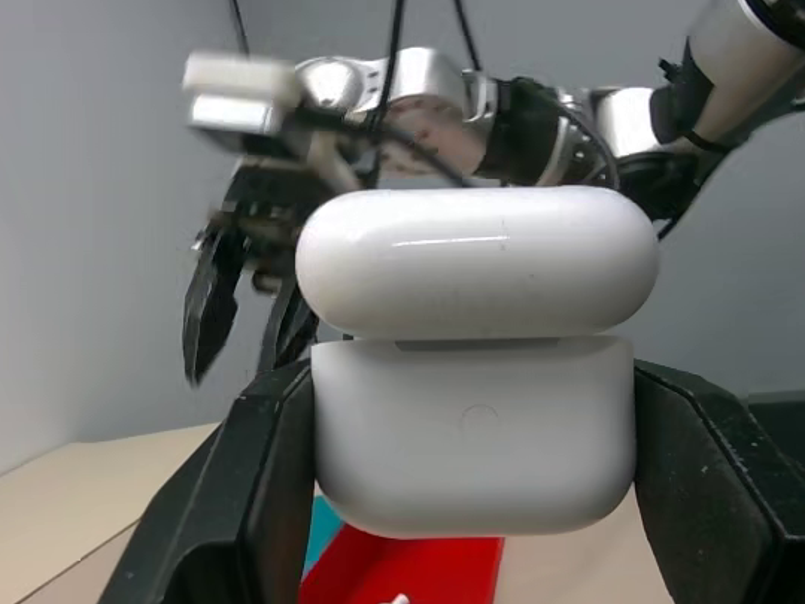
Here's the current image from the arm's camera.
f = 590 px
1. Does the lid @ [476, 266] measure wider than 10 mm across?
Yes
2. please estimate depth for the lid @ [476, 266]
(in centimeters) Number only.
7.6
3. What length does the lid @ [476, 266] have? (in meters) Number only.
0.049
